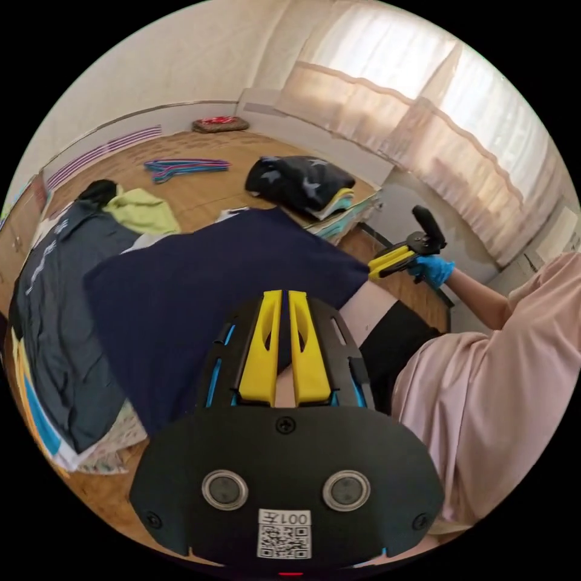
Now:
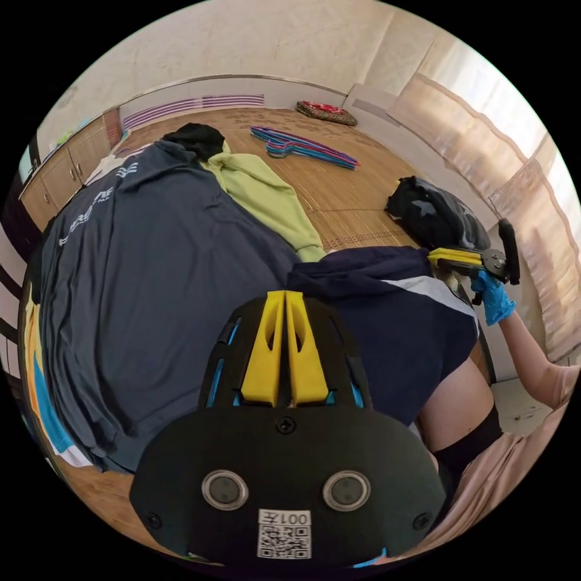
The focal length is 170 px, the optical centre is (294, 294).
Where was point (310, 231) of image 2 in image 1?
[174, 226]
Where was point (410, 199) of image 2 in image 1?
[260, 174]
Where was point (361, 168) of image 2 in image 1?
[234, 166]
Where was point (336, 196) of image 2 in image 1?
[202, 196]
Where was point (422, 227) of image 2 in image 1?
[274, 191]
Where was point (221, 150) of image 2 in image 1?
[115, 195]
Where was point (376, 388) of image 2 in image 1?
[215, 303]
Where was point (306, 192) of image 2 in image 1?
[178, 201]
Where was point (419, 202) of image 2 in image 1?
[266, 174]
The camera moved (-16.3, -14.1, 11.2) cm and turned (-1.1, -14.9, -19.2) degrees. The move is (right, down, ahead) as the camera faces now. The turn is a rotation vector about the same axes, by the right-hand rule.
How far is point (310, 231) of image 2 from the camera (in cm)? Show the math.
Match in image 1: (174, 226)
Lens distortion: too large to triangulate
Estimated depth ≈ 29.2 cm
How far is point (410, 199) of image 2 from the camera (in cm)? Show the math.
Match in image 1: (260, 174)
Lens distortion: too large to triangulate
Estimated depth ≈ 34.5 cm
